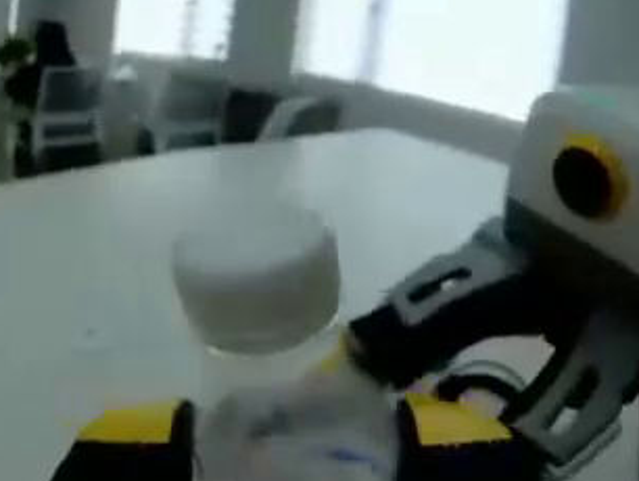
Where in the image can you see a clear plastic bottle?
[276, 436]

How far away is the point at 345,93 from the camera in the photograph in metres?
2.828

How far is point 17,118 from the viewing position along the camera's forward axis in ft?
7.451

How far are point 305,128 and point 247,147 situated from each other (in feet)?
4.974

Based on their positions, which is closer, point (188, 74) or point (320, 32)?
point (188, 74)

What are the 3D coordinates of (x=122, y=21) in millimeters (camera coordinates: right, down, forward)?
(-2011, -2236, 3834)

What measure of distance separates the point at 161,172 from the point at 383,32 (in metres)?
2.095

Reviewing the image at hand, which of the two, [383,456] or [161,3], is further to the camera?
[161,3]

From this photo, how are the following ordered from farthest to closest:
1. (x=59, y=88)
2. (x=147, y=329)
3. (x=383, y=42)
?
(x=383, y=42)
(x=59, y=88)
(x=147, y=329)

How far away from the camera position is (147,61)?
3.749 meters

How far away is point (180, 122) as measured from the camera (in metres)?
2.497

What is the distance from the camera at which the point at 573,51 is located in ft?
6.550

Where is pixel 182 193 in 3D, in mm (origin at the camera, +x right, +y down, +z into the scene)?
(-292, -100, 915)

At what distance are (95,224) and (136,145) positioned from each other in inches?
80.52

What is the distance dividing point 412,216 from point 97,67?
2331 mm

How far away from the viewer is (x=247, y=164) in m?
1.201

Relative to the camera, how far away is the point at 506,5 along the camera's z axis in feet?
6.975

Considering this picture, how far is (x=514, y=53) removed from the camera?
219.2 centimetres
